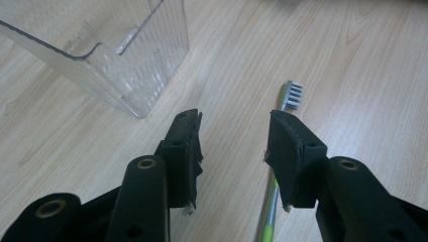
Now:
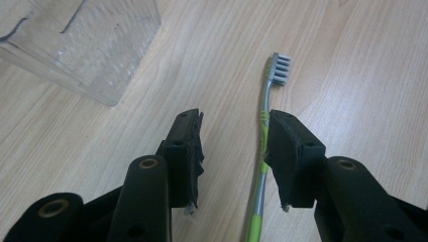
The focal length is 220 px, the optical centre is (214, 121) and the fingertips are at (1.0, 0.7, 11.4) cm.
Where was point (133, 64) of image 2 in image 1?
[164, 82]
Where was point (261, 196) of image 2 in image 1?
[274, 208]
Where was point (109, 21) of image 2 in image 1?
[152, 47]
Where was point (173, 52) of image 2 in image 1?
[198, 75]
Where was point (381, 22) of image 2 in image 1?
[384, 59]
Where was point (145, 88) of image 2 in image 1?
[172, 104]
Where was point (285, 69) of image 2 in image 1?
[297, 95]
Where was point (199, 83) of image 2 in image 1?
[220, 103]
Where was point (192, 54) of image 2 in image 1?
[215, 78]
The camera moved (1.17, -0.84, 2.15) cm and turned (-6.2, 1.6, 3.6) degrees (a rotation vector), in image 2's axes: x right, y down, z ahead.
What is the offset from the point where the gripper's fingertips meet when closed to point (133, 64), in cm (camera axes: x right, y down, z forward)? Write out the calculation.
Same point in image 1: (164, 82)
Lens distortion: small
Without the rotation = (164, 82) rotated by (6.2, -1.6, -3.6) degrees = (153, 60)
Shift in x = 153 − 133 = 20 px
Pixels from centre = 153 − 214 = -61 px
Depth = (focal length × move right − pixels from centre × move ahead) ÷ shift = (220 × 1.17 − (-61) × 2.15) ÷ 20 = (257.4 − (-131.15)) ÷ 20 = 388.55 ÷ 20 = 19.4 cm
Right of the camera = (x − centre x) × depth ÷ focal length = (133 − 214) × 19.4 ÷ 220 = -7.1 cm
Down from the camera = (y − centre y) × depth ÷ focal length = (64 − 121) × 19.4 ÷ 220 = -5.0 cm
Offset = (right, down, depth) − fingertips = (-7.1, -5.0, 19.4) − (1.0, 0.7, 11.4) = (-8.1, -5.7, 8.0) cm
Between the fingers? no
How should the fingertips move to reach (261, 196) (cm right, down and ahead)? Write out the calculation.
Same point in image 1: (274, 208)
Lens distortion: small
Without the rotation = (274, 208) rotated by (6.2, -1.6, -3.6) degrees = (270, 177)
Shift in y = 177 − 196 = -19 px
Pixels from centre = 177 − 121 = 56 px
Depth = (focal length × move down − pixels from centre × move ahead) ÷ shift = (220 × (-0.84) − 56 × 2.15) ÷ (-19) = (-184.8 − 120.4) ÷ (-19) = -305.2 ÷ (-19) = 16.1 cm
Right of the camera = (x − centre x) × depth ÷ focal length = (261 − 214) × 16.1 ÷ 220 = 3.4 cm
Down from the camera = (y − centre y) × depth ÷ focal length = (196 − 121) × 16.1 ÷ 220 = 5.5 cm
Offset = (right, down, depth) − fingertips = (3.4, 5.5, 16.1) − (1.0, 0.7, 11.4) = (2.4, 4.8, 4.7) cm
Between the fingers? no
